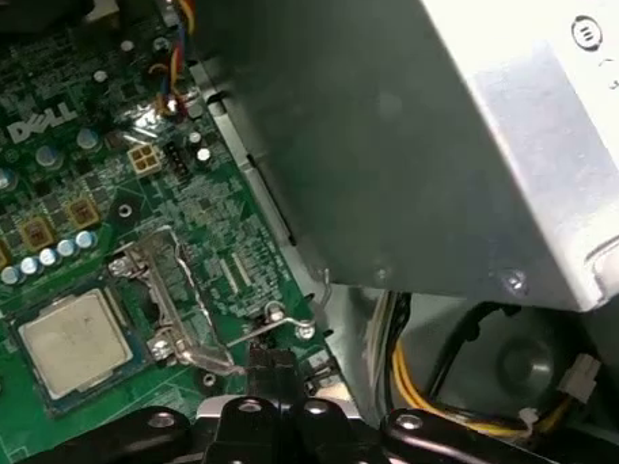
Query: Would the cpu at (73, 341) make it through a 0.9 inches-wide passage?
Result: No
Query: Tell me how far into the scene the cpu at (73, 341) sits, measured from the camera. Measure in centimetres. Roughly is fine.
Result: Roughly 20 centimetres
